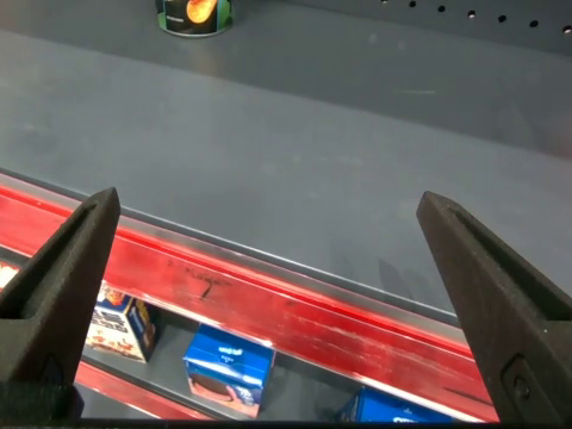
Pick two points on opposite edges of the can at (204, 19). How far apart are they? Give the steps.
True size ≈ 6.2 cm
Edges: (157, 19), (231, 19)
Apparent size = 231 − 157 = 74 px
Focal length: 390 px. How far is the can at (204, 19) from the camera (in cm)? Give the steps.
Depth = focal length × true size ÷ apparent size = 390 × 6.2 ÷ 74 = 32.7 cm
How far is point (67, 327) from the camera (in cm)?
8.4
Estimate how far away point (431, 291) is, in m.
0.178
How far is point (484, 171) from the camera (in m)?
0.226
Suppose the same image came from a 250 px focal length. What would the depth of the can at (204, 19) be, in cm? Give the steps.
Depth = focal length × true size ÷ apparent size = 250 × 6.2 ÷ 74 = 20.9 cm
